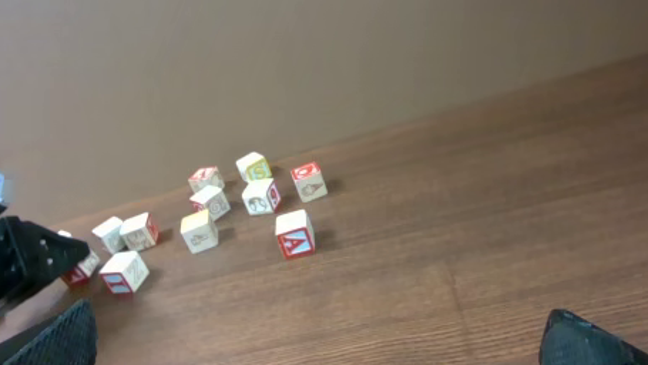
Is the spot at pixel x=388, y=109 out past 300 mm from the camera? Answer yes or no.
yes
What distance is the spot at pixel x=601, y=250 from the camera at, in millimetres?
Maybe 334 mm.
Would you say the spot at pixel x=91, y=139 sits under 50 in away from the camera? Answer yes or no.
yes
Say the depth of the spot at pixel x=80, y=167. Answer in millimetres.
Its depth is about 641 mm.
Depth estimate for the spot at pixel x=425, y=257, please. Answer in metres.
Estimated at 0.381 m.
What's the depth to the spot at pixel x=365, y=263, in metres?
The spot at pixel x=365, y=263 sits about 0.398 m away.
